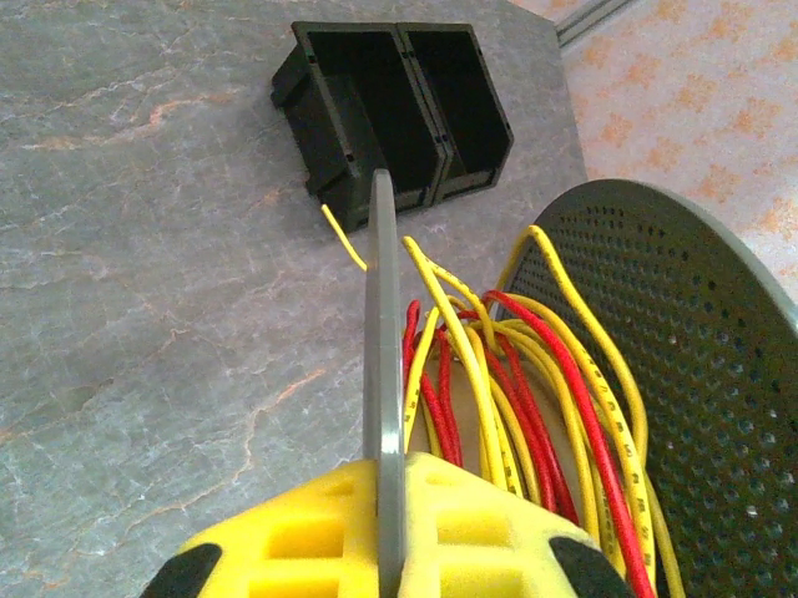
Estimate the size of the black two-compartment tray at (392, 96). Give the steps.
Actual size ≈ 18.1 cm
Edge pixels: (362, 23), (420, 206)
Size in pixels = sqrt((420 - 362)^2 + (206 - 23)^2) = 192 px
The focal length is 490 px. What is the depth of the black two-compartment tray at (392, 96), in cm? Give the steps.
Distance from the camera = focal length * actual size / size in pixels = 490 * 18.1 / 192 = 46.2 cm
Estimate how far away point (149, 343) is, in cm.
37.3
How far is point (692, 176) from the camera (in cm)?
73.2
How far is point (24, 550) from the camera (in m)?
0.310
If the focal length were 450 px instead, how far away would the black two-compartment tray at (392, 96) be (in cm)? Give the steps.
Distance from the camera = focal length * actual size / size in pixels = 450 * 18.1 / 192 = 42.4 cm
